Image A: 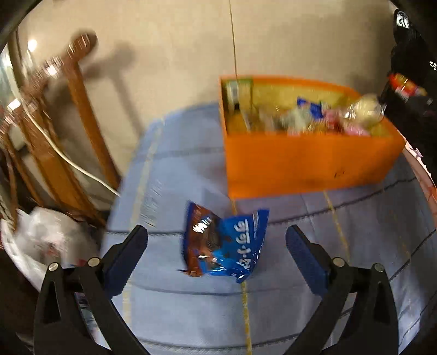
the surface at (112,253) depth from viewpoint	70 millimetres
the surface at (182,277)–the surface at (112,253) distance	129 millimetres
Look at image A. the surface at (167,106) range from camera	371 millimetres
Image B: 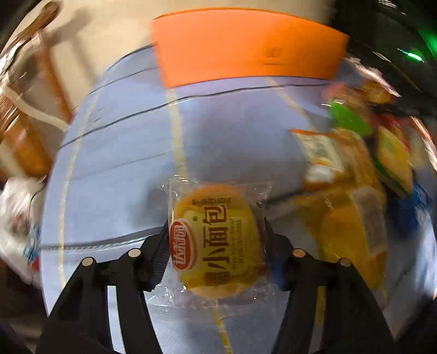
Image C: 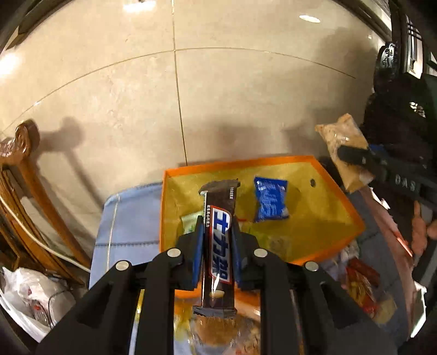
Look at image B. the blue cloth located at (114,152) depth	184 millimetres
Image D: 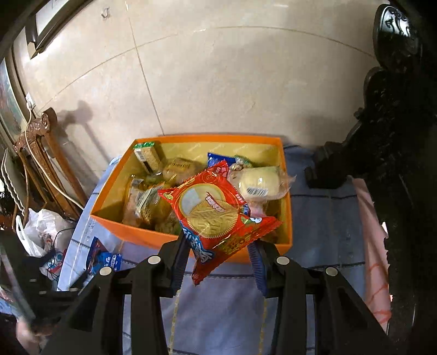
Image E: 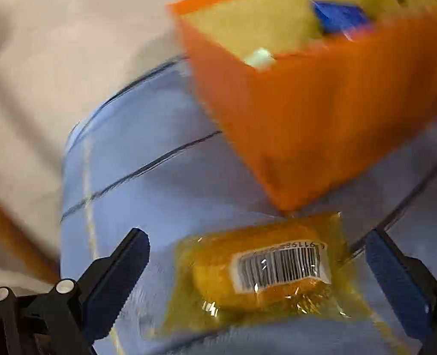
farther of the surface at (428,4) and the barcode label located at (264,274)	the surface at (428,4)
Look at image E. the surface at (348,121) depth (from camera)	141 millimetres
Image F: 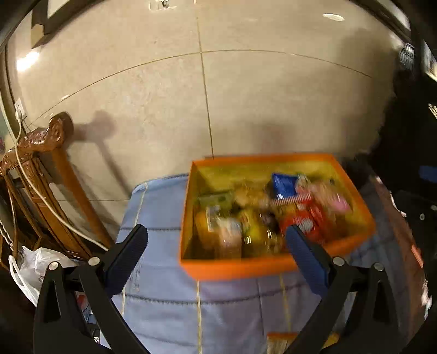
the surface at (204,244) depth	292 millimetres
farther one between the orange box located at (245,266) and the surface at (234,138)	the surface at (234,138)
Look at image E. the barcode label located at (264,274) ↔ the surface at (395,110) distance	144 millimetres
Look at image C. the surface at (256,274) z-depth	68 millimetres
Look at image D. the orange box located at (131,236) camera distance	267 millimetres
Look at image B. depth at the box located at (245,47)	193 millimetres
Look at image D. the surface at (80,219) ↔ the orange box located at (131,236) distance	238 millimetres
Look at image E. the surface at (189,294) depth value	176 millimetres
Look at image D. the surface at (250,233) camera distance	98 millimetres
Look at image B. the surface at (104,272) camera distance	62 millimetres
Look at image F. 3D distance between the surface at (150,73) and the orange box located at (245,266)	404 millimetres
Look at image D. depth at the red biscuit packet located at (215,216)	106 millimetres
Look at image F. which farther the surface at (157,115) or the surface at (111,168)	the surface at (111,168)
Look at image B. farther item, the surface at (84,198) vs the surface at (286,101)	the surface at (286,101)
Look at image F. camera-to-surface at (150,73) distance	285 millimetres
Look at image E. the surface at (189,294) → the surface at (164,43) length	310 millimetres
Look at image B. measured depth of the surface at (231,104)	222 millimetres
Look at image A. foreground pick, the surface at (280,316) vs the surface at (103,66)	the surface at (280,316)
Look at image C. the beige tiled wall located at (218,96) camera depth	314 millimetres
